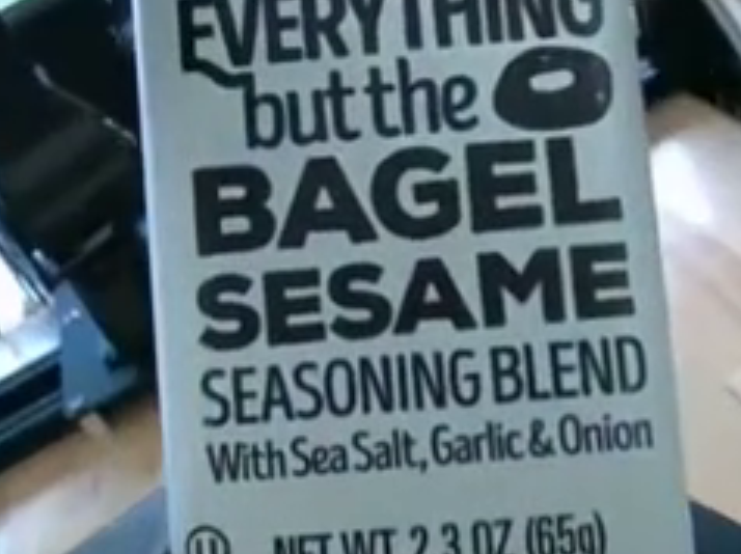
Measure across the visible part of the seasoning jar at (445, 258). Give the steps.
Physical span ≈ 4.2 cm
Opposite edges: (155, 279), (658, 243)
Span in pixels = sqrt((658 - 155)^2 + (279 - 243)^2) = 504 px
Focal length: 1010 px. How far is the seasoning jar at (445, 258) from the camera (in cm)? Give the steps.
Distance = focal length * physical span / span in pixels = 1010 * 4.2 / 504 = 8.4 cm
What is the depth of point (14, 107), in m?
0.519
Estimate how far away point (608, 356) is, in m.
0.082
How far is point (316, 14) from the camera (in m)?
0.084
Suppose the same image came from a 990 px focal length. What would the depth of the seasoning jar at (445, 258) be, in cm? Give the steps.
Distance = focal length * physical span / span in pixels = 990 * 4.2 / 504 = 8.2 cm
